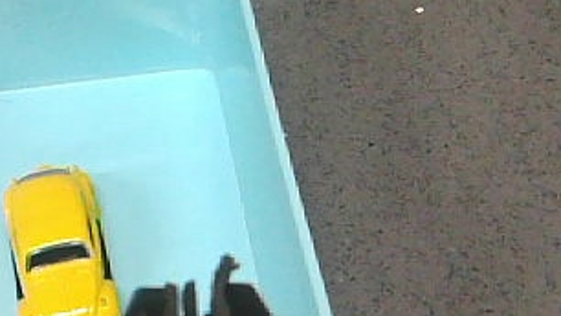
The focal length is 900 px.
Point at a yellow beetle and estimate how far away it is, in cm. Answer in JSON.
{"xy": [66, 291], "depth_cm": 41.1}
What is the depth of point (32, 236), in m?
0.420
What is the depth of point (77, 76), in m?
0.530
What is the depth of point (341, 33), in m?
0.555
